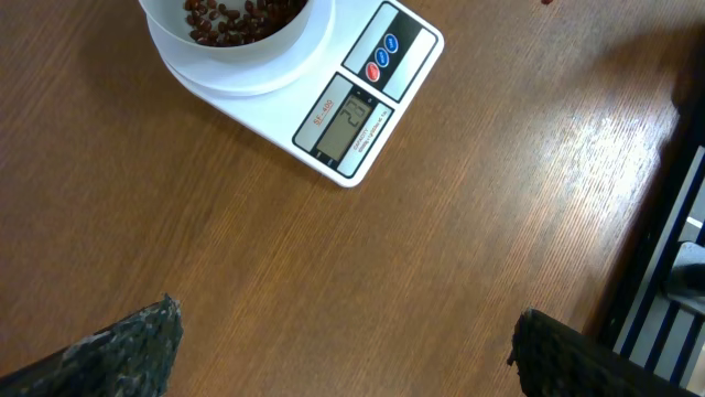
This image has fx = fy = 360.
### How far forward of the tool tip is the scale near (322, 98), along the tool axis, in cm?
21.5 cm.

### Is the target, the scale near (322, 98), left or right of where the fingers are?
Should be left.

